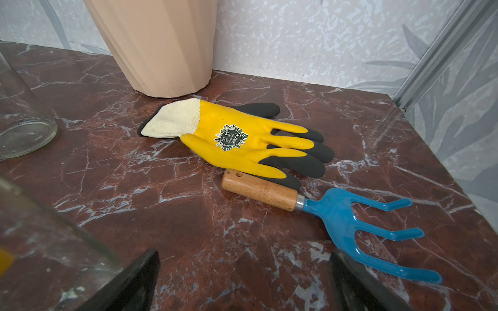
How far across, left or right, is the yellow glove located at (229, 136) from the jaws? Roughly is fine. Estimate: 21 millimetres left.
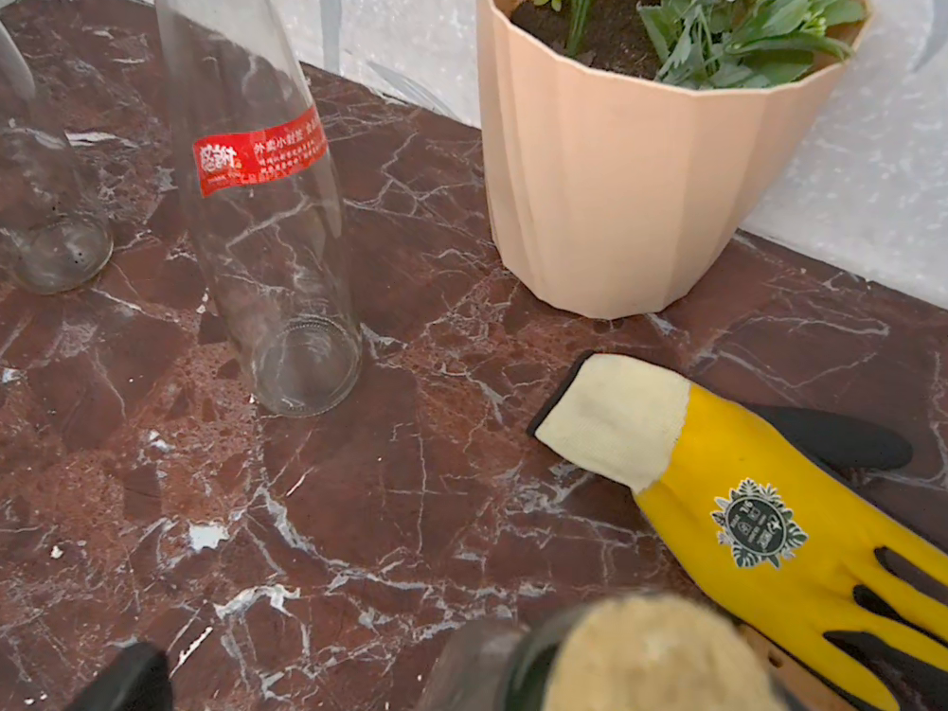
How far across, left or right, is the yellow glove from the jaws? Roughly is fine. Estimate: 177 millimetres right.
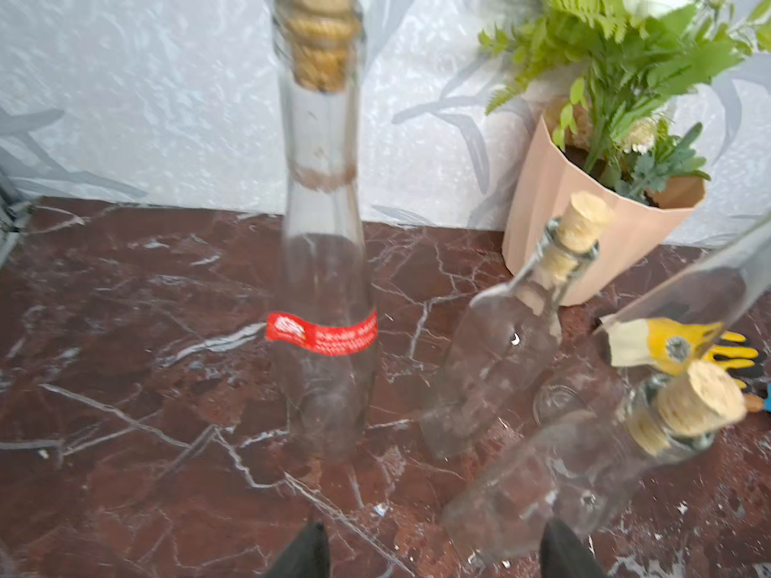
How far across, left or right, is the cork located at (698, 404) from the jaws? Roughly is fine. Estimate: 92 millimetres right.
